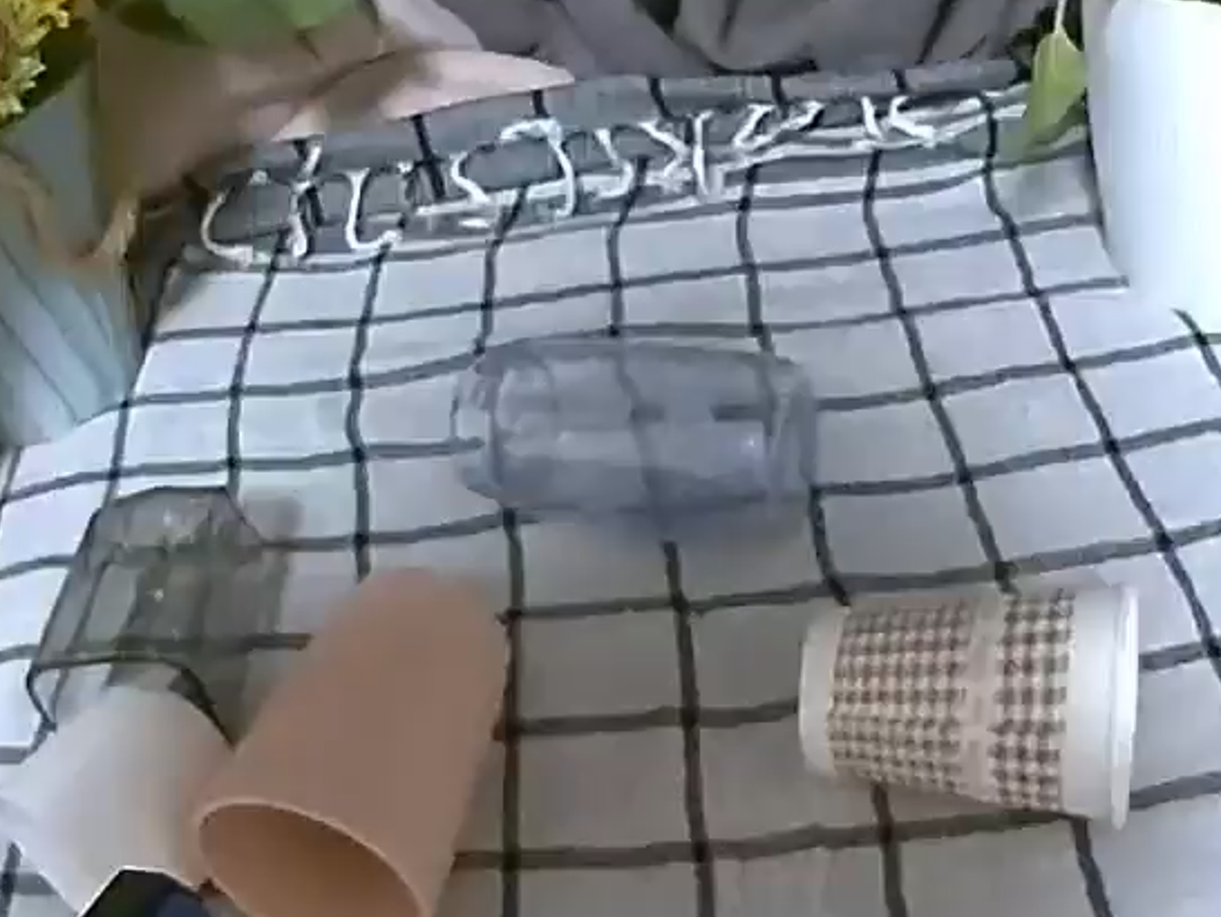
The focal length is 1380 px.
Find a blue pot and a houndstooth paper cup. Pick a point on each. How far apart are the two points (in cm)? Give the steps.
Blue pot: pixel (25, 303), depth ≈ 52.9 cm
Houndstooth paper cup: pixel (971, 698), depth ≈ 36.6 cm
Offset in the image plane ≈ 40.0 cm
Depth offset = 52.9 - 36.6 = 16.3 cm
Straight-line distance = √(offset in the image plane² + depth offset²) = √(40.0² + 16.3²) = 43.2 cm
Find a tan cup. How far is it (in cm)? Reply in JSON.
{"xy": [354, 766], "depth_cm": 35.3}
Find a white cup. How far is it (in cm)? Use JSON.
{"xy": [92, 783], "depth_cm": 35.6}
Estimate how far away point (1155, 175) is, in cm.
53.7
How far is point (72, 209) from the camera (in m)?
0.526
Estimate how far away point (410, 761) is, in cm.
36.4
